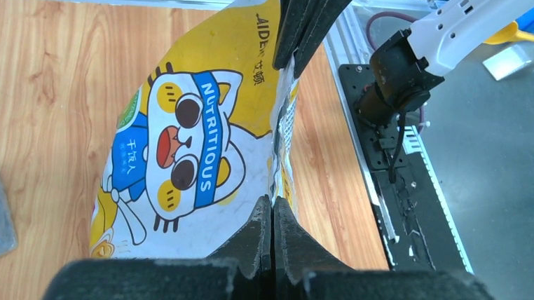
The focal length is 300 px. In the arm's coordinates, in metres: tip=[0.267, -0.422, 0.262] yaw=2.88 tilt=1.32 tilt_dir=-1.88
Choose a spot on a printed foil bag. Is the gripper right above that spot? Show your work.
Printed foil bag: pixel (197, 158)
Going straight down, the gripper lands at: (235, 264)
Error right in the picture ≈ -0.045 m
Error up in the picture ≈ 0.047 m
Picture right, in the arm's axes = (cos(yaw), sin(yaw)) = (cos(2.88), sin(2.88)) = (-0.966, 0.259)
Picture up, in the arm's axes = (-sin(yaw), cos(yaw)) = (-0.259, -0.966)
Move = error right × picture right + error up × picture up = -0.045 × (-0.966, 0.259) + 0.047 × (-0.259, -0.966) = (0.031, -0.057) m
Target = tip + move = (0.267, -0.422) + (0.031, -0.057) = (0.298, -0.479) m
Length of the move = √(0.031² + (-0.057)²) = 0.065 m
Lined up (within 0.02 m)? 0.065 ≥ 0.02, so no
